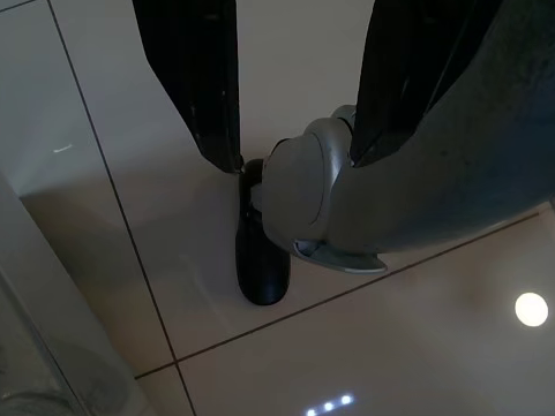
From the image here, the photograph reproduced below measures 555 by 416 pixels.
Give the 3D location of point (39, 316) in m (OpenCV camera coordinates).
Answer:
(-0.101, 0.046, 0.189)

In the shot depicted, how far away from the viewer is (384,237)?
0.228 meters

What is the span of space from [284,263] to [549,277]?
0.375m

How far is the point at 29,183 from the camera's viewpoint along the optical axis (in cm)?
58.9

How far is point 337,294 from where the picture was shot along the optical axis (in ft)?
2.049

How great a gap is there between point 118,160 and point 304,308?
0.320 metres

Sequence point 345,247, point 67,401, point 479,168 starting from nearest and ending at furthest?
point 479,168
point 67,401
point 345,247

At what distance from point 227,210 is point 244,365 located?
0.208 meters

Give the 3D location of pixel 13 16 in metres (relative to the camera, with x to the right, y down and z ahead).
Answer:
(-0.360, -0.261, 0.617)

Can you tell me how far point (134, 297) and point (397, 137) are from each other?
551mm

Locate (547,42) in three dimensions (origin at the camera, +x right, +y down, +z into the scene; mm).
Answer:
(69, -42, 122)

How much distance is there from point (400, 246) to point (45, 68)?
0.577 m

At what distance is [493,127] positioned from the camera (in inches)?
5.65

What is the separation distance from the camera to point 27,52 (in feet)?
2.014

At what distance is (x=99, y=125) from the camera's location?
0.618 meters

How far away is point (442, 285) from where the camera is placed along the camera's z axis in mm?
638

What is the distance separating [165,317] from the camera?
1.934ft

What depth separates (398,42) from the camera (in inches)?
3.24

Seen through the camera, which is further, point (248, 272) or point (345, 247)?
point (248, 272)

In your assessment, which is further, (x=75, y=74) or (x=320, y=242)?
(x=75, y=74)

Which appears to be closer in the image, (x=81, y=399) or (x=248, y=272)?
(x=81, y=399)

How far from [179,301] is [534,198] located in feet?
1.641

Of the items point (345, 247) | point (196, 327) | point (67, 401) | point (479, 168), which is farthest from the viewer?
point (196, 327)
